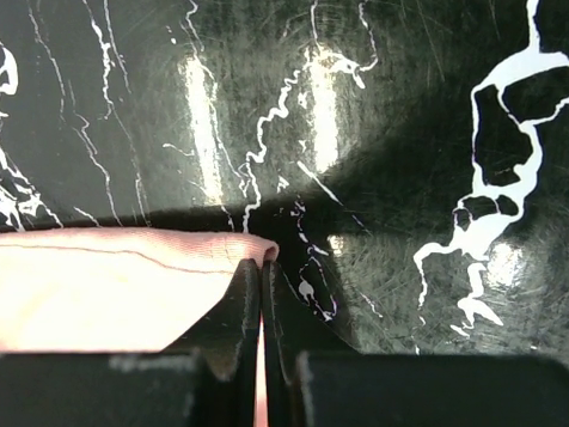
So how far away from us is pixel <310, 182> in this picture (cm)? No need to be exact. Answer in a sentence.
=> Pixel <310, 182> lies at roughly 15 cm from the camera.
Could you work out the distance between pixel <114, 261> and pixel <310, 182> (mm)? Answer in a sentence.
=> Pixel <114, 261> and pixel <310, 182> are 99 mm apart.
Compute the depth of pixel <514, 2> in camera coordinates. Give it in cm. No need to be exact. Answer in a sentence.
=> Measured from the camera, pixel <514, 2> is 10 cm away.
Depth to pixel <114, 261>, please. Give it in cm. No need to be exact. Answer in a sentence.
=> Relative to the camera, pixel <114, 261> sits at a depth of 20 cm.
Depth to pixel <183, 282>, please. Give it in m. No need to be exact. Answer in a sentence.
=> Measured from the camera, pixel <183, 282> is 0.18 m away.
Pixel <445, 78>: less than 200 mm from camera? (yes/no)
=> yes
